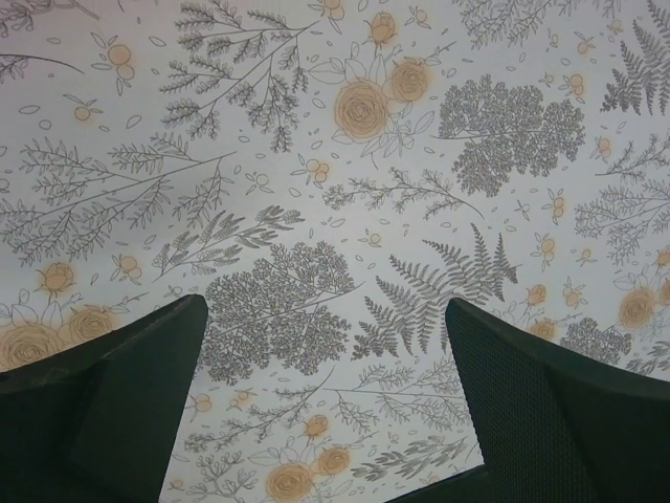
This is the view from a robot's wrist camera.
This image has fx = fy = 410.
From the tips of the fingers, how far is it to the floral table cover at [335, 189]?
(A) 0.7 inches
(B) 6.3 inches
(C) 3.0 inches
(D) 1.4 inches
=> (B)
